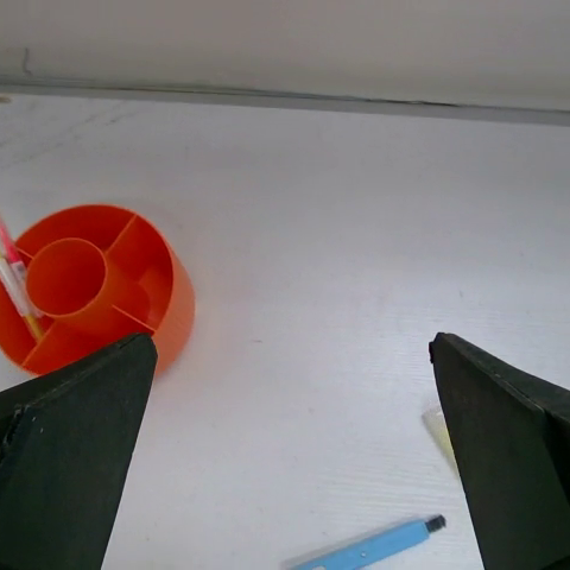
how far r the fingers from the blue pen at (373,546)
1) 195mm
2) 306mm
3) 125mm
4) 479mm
2) 306mm
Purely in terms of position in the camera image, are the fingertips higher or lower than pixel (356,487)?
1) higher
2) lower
1) higher
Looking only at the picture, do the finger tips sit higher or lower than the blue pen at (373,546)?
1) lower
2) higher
2) higher
